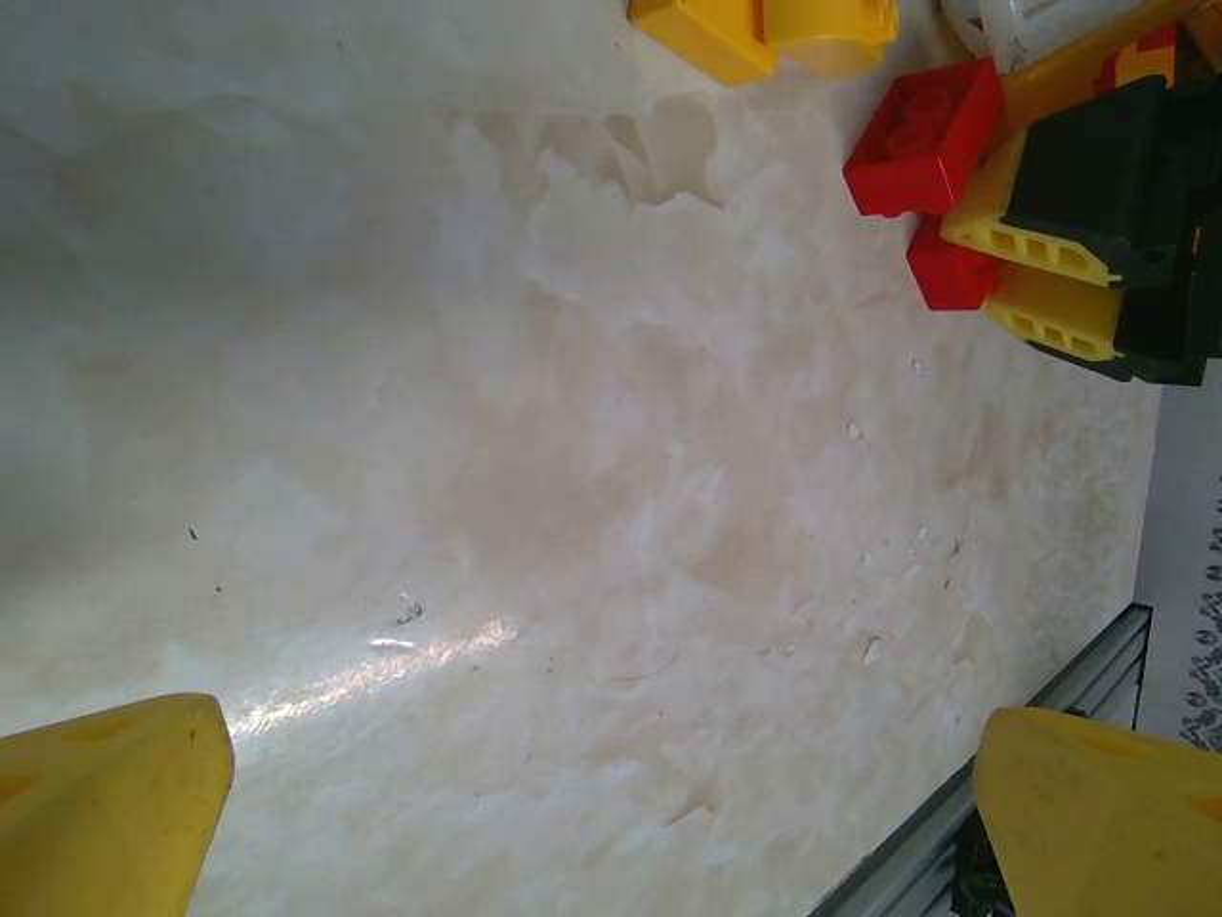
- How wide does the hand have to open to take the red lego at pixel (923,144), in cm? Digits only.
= 3.8
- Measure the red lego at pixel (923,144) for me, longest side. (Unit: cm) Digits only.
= 5.4
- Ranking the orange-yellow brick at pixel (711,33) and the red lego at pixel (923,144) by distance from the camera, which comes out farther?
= red lego
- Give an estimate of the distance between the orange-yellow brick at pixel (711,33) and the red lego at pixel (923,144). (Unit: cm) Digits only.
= 9.2
